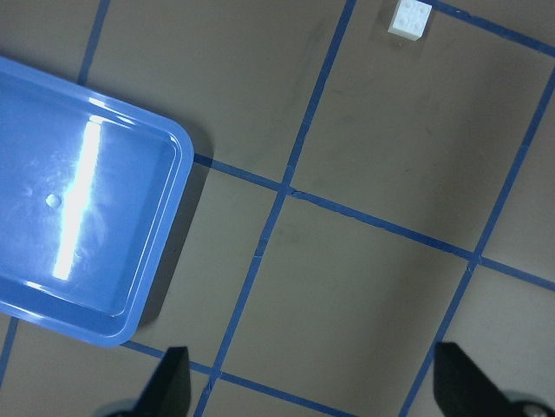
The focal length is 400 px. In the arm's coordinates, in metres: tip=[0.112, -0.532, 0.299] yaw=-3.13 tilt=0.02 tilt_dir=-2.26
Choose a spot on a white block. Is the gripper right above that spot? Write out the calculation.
White block: pixel (411, 15)
Where the gripper would land: (287, 232)
Offset right in the image ≈ 0.128 m
Offset up in the image ≈ 0.226 m
Image right, in the arm's axes = (cos(yaw), sin(yaw)) = (cos(-3.13), sin(-3.13)) = (-1.000, -0.012)
Image up, in the arm's axes = (-sin(yaw), cos(yaw)) = (0.012, -1.000)
Move = offset right * image right + offset up * image up = 0.128 * (-1.000, -0.012) + 0.226 * (0.012, -1.000) = (-0.125, -0.228) m
Target = tip + move = (0.112, -0.532) + (-0.125, -0.228) = (-0.013, -0.760) m
Distance to move = sqrt((-0.125)^2 + (-0.228)^2) = 0.260 m
Lined up (within 0.02 m)? 0.260 >= 0.02, so no
